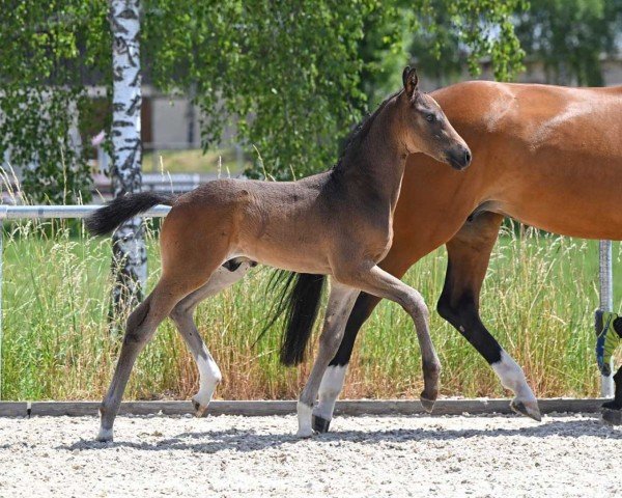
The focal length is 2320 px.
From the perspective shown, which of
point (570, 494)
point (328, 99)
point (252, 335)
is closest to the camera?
point (570, 494)

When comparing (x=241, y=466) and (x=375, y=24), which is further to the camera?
(x=375, y=24)

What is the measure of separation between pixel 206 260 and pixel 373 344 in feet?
12.8

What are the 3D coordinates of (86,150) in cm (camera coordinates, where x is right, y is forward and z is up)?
(-228, 2361, 99)

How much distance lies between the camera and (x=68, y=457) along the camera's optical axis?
414 inches

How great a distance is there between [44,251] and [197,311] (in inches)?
44.7

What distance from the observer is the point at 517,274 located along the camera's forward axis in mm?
15227

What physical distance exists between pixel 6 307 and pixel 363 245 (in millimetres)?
4729

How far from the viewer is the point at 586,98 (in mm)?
13047

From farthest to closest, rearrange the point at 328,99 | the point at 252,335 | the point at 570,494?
1. the point at 328,99
2. the point at 252,335
3. the point at 570,494

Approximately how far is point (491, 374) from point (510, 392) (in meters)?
0.22

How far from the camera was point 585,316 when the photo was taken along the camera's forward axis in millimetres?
15070

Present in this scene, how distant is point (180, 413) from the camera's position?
13.6 m

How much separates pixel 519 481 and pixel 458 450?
135cm

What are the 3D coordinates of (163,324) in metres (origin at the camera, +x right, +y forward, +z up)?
(-0.92, 14.54, -0.47)

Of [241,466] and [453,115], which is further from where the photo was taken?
[453,115]

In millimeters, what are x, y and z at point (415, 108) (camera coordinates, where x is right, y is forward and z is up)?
(498, 11109, 671)

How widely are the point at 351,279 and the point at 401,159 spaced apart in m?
0.78

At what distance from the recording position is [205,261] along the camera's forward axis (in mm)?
10977

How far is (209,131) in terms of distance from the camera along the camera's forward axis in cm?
2325

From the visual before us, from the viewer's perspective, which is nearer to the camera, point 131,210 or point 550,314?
point 131,210

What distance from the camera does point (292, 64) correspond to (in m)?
21.4

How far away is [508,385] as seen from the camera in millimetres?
12789
